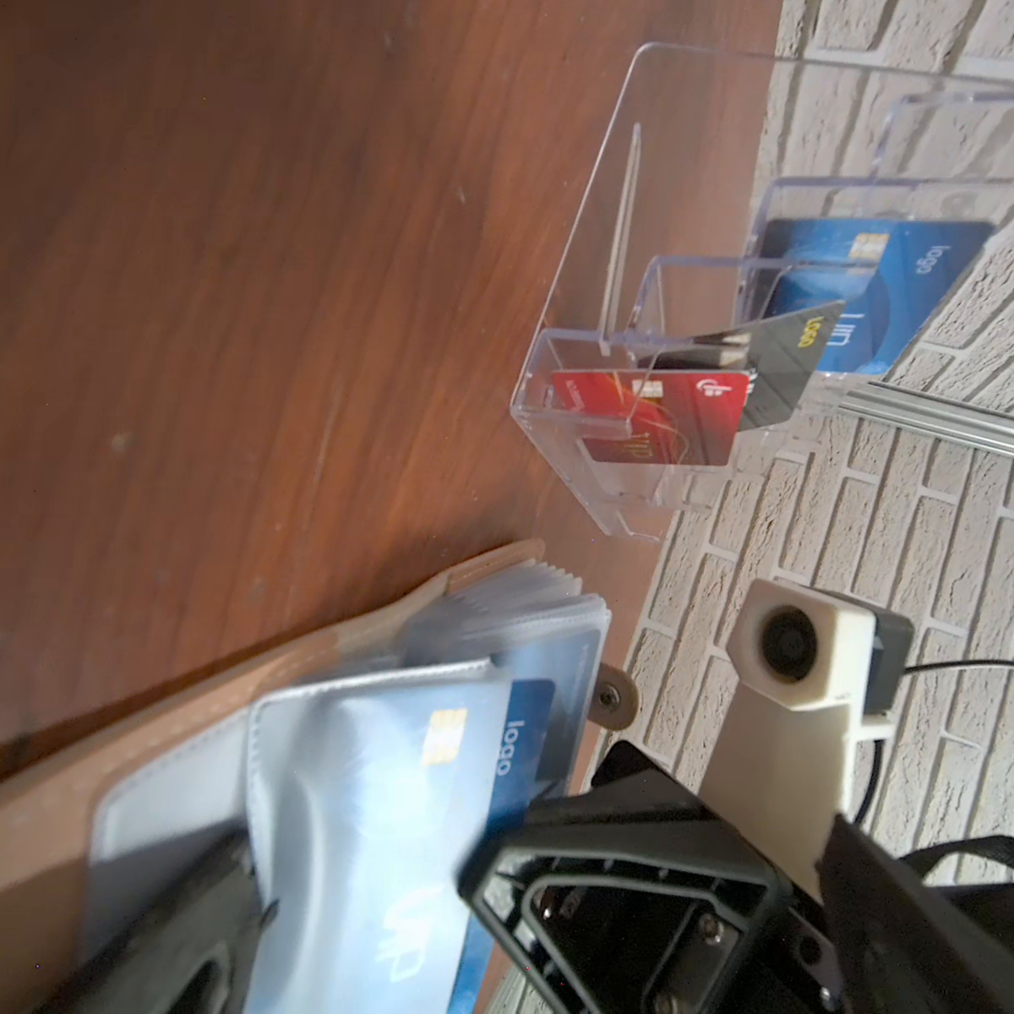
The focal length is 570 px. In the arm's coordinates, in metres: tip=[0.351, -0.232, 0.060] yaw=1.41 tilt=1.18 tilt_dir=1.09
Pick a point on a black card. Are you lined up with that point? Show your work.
Black card: pixel (785, 352)
Spot straight below the gripper: (370, 757)
Gap right in the image ≈ 0.138 m
Gap up in the image ≈ 0.019 m
Image right, in the arm's axes = (cos(yaw), sin(yaw)) = (cos(1.41), sin(1.41)) = (0.160, 0.987)
Image up, in the arm's axes = (-sin(yaw), cos(yaw)) = (-0.987, 0.160)
Move = gap right × image right + gap up × image up = 0.138 × (0.160, 0.987) + 0.019 × (-0.987, 0.160) = (0.003, 0.139) m
Target = tip + move = (0.351, -0.232) + (0.003, 0.139) = (0.354, -0.093) m
Distance to move = √(0.003² + 0.139²) = 0.139 m
Lined up (within 0.02 m)? 0.139 ≥ 0.02, so no
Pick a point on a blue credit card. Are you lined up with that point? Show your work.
Blue credit card: pixel (530, 727)
Spot straight below the gripper: (370, 757)
Gap right in the image ≈ 0.032 m
Gap up in the image ≈ -0.032 m (as if seen from straight overhead; perspective puts the point's pixel above the landing spot)
Image right, in the arm's axes = (cos(yaw), sin(yaw)) = (cos(1.41), sin(1.41)) = (0.160, 0.987)
Image up, in the arm's axes = (-sin(yaw), cos(yaw)) = (-0.987, 0.160)
Move = gap right × image right + gap up × image up = 0.032 × (0.160, 0.987) + (-0.032) × (-0.987, 0.160) = (0.037, 0.026) m
Target = tip + move = (0.351, -0.232) + (0.037, 0.026) = (0.388, -0.206) m
Distance to move = √(0.037² + 0.026²) = 0.045 m
Lined up (within 0.02 m)? 0.045 ≥ 0.02, so no
